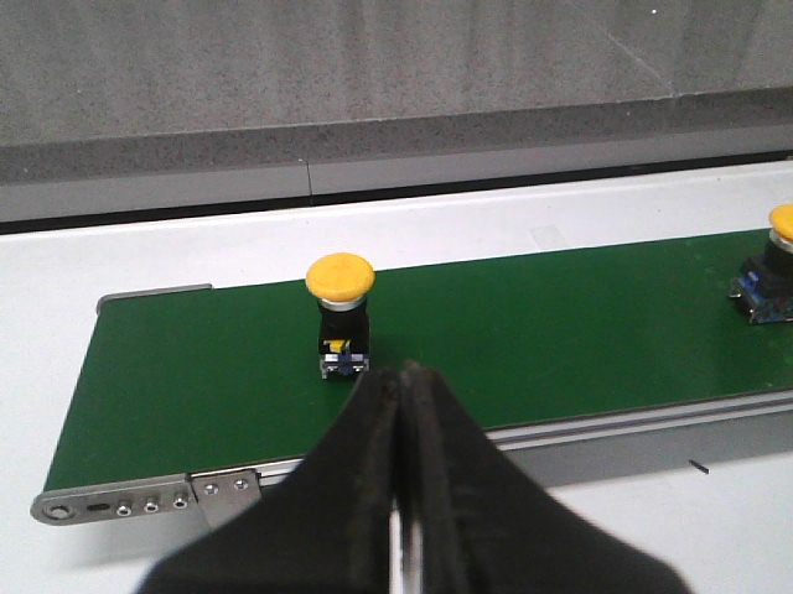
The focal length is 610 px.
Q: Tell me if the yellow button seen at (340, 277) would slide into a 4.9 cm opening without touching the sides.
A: Yes.
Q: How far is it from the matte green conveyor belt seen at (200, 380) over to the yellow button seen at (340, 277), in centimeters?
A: 11.4 cm.
